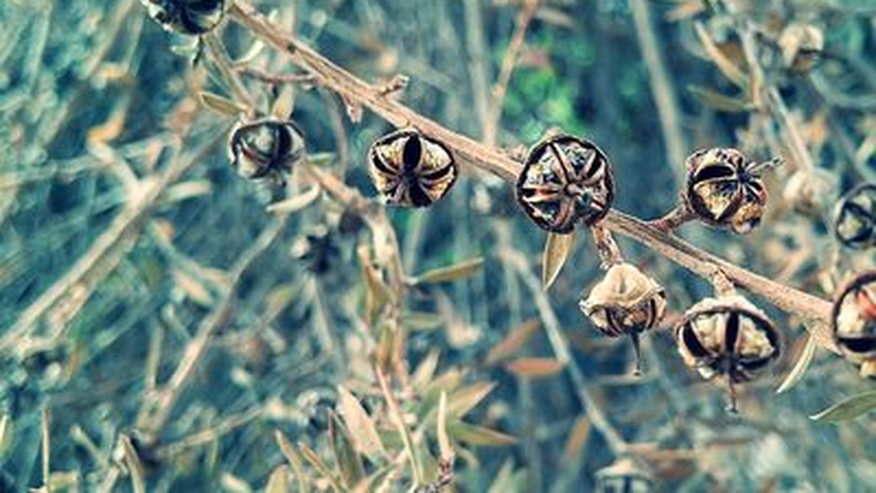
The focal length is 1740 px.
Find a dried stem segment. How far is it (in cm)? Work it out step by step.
Position in the image: (511, 167)
Opposite edges: (231, 14), (831, 338)
Apparent span = √((831 - 231)² + (338 - 14)²) = 682 px
True span ≈ 5.4 cm
Depth = focal length × true span / apparent span = 1740 × 5.4 / 682 = 13.8 cm
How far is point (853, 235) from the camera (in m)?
0.169
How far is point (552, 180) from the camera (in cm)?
13.4
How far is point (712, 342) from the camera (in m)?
0.133
